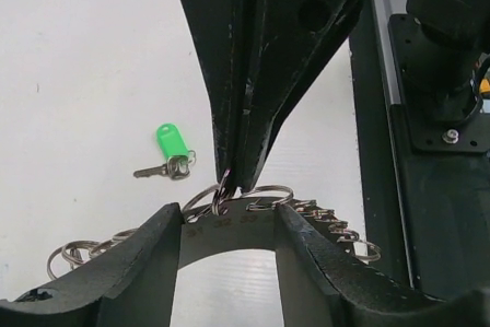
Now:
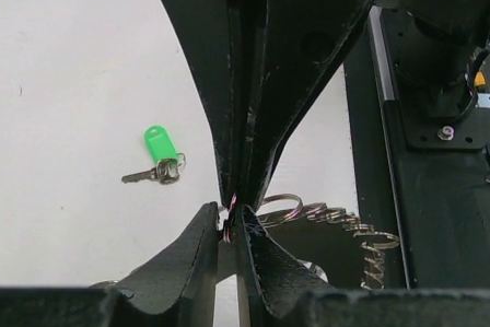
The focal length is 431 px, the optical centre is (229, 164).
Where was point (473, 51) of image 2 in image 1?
[478, 58]
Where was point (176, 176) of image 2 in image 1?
[186, 172]
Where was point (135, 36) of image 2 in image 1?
[149, 38]
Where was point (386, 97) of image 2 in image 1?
[393, 102]
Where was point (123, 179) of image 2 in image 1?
[134, 174]
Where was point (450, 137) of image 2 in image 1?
[454, 140]
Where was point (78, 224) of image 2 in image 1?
[90, 216]
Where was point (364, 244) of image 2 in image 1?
moved
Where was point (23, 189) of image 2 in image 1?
[38, 181]
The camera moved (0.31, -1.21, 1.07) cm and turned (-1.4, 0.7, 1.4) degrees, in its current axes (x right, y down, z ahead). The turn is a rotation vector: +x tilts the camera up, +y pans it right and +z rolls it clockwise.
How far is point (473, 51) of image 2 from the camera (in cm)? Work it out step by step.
Match in image 1: (478, 58)
Lens distortion: small
Without the rotation = (478, 58) rotated by (1.4, -0.7, -1.4) degrees = (470, 42)
Shift in y = 42 - 51 = -9 px, too small to triangulate
Estimated depth ≈ 38.7 cm
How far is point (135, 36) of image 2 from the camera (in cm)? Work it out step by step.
Match in image 1: (149, 38)
Lens distortion: small
Without the rotation = (149, 38) rotated by (1.4, -0.7, -1.4) degrees = (140, 28)
Shift in y = 28 - 36 = -8 px, too small to triangulate
Estimated depth ≈ 50.0 cm
